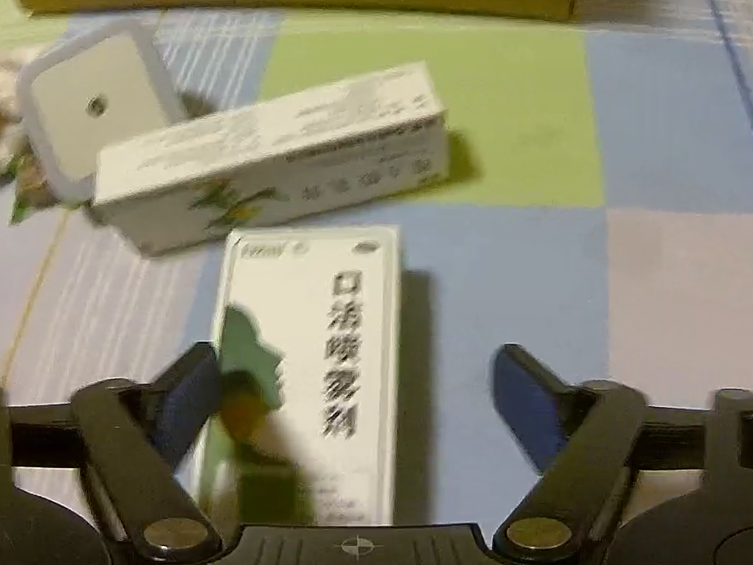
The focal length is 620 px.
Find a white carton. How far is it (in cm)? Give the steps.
Pixel: (369, 136)
Edge pixels: (95, 208), (444, 117)
Apparent span = √((444 - 95)² + (208 - 117)²) = 361 px
Real span ≈ 12.6 cm
Depth = focal length · real span / apparent span = 620 · 12.6 / 361 = 21.6 cm
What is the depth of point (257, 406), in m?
0.163
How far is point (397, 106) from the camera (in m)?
0.206
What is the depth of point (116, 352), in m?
0.214
